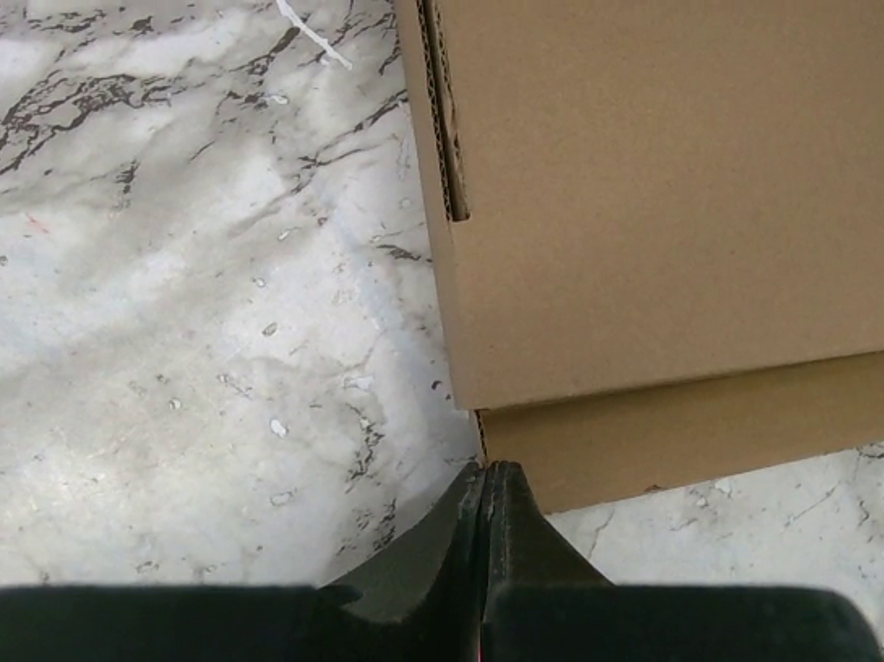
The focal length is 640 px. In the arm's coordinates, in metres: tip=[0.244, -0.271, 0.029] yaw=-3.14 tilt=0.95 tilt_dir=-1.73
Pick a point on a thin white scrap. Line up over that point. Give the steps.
Thin white scrap: pixel (328, 49)
Where the gripper would land: (477, 472)
Offset right in the picture ≈ -0.039 m
Offset up in the picture ≈ 0.106 m
Picture right, in the arm's axes = (cos(yaw), sin(yaw)) = (cos(-3.14), sin(-3.14)) = (-1.000, -0.002)
Picture up, in the arm's axes = (-sin(yaw), cos(yaw)) = (0.002, -1.000)
Move = offset right · picture right + offset up · picture up = -0.039 · (-1.000, -0.002) + 0.106 · (0.002, -1.000) = (0.039, -0.106) m
Target = tip + move = (0.244, -0.271) + (0.039, -0.106) = (0.283, -0.377) m
Distance to move = √(0.039² + (-0.106)²) = 0.113 m
Already lined up (within 0.02 m)? 0.113 ≥ 0.02, so no
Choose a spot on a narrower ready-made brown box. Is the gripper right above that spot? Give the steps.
Narrower ready-made brown box: pixel (732, 227)
Where the gripper would land: (477, 472)
Offset right in the picture ≈ 0.053 m
Offset up in the picture ≈ 0.057 m
Picture right, in the arm's axes = (cos(yaw), sin(yaw)) = (cos(-3.14), sin(-3.14)) = (-1.000, -0.002)
Picture up, in the arm's axes = (-sin(yaw), cos(yaw)) = (0.002, -1.000)
Move = offset right · picture right + offset up · picture up = 0.053 · (-1.000, -0.002) + 0.057 · (0.002, -1.000) = (-0.053, -0.057) m
Target = tip + move = (0.244, -0.271) + (-0.053, -0.057) = (0.191, -0.328) m
Distance to move = √((-0.053)² + (-0.057)²) = 0.078 m
Lined up (within 0.02 m)? 0.078 ≥ 0.02, so no
